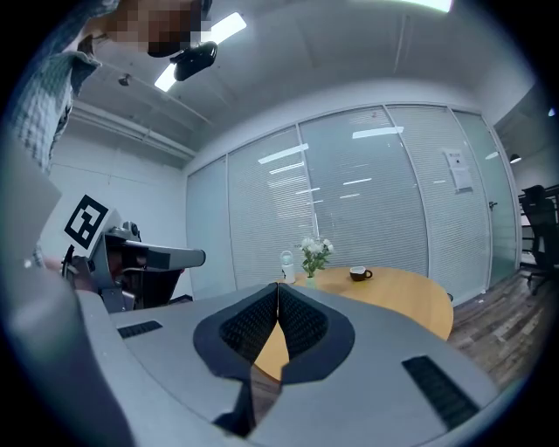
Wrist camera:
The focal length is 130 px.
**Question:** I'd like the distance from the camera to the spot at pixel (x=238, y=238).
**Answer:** Approximately 1.57 m.

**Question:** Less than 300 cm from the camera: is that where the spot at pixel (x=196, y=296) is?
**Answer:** yes

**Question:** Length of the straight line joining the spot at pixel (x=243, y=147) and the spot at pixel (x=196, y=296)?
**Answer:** ~2.50 m

